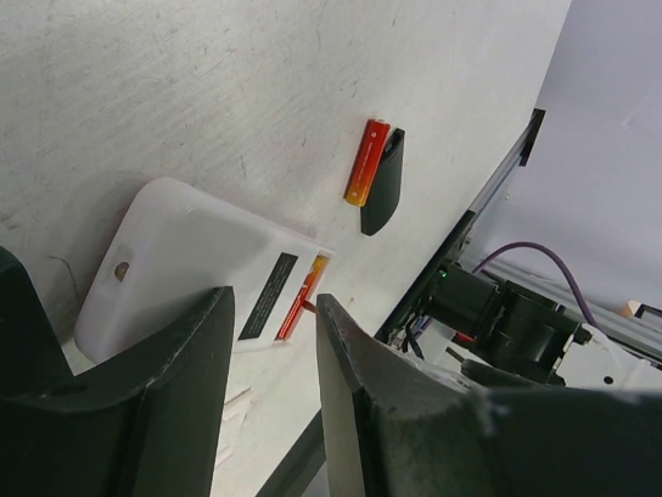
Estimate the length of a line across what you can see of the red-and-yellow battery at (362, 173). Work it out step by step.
Physical size: about 4.2 cm
Endpoints: (353, 203), (380, 120)
Size in pixels = sqrt((380 - 353)^2 + (203 - 120)^2) = 87 px
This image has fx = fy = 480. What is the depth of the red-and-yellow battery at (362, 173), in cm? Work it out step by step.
Depth = focal length * physical size / size in pixels = 480 * 4.2 / 87 = 23.2 cm
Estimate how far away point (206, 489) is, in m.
0.112
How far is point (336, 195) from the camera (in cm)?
23.6
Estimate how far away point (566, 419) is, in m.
0.033
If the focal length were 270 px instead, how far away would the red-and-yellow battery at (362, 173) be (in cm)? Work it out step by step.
Depth = focal length * physical size / size in pixels = 270 * 4.2 / 87 = 13.0 cm
